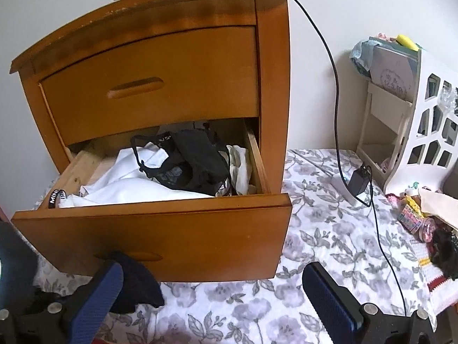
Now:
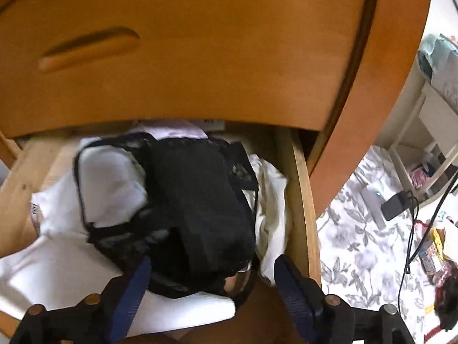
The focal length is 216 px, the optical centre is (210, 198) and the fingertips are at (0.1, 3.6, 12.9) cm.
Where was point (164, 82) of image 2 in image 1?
[176, 103]
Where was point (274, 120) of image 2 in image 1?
[231, 115]
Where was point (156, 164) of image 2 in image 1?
[175, 137]
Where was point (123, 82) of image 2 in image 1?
[156, 104]
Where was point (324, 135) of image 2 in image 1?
[259, 119]
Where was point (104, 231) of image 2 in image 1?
[147, 169]
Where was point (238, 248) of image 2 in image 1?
[219, 171]
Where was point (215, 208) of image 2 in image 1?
[205, 153]
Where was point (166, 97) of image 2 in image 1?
[177, 111]
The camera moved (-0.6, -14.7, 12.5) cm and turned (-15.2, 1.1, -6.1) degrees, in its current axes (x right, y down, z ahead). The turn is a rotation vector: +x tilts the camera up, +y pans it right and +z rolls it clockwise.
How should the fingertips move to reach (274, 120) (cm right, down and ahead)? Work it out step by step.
In image 1: (231, 115)
Lens distortion: small
Corrected for the turn = (231, 115) rotated by (15.2, -1.1, 6.1) degrees = (243, 43)
Parallax in y = 43 - 120 = -77 px
Pixels from centre = 43 - 198 = -155 px
Depth = (focal length * move down - pixels from centre * move ahead) / parallax = (216 * (-14.7) - (-155) * 12.5) / (-77) = (-3175.2 - (-1937.5)) / (-77) = -1237.7 / (-77) = 16.1 cm
Right of the camera ≈ 5.2 cm
Down from the camera ≈ -6.3 cm
From the fingertips = (right, down, depth) - fingertips = (5.2, -6.3, 16.1) - (0.1, 3.6, 12.9) = (5.1, -9.9, 3.2) cm
If I closed now, would that point be between the fingertips? no
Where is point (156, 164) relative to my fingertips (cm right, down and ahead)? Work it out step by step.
In image 1: (175, 137)
Lens distortion: small
Corrected for the turn = (175, 137) rotated by (15.2, -1.1, 6.1) degrees = (177, 64)
Parallax in y = 64 - 164 = -100 px
Pixels from centre = 64 - 198 = -134 px
Depth = (focal length * move down - pixels from centre * move ahead) / parallax = (216 * (-14.7) - (-134) * 12.5) / (-100) = (-3175.2 - (-1675)) / (-100) = -1500.2 / (-100) = 15.0 cm
Right of the camera ≈ -3.9 cm
Down from the camera ≈ -2.4 cm
From the fingertips = (right, down, depth) - fingertips = (-3.9, -2.4, 15.0) - (0.1, 3.6, 12.9) = (-4.0, -6.0, 2.1) cm
If I closed now, would that point be between the fingertips? no
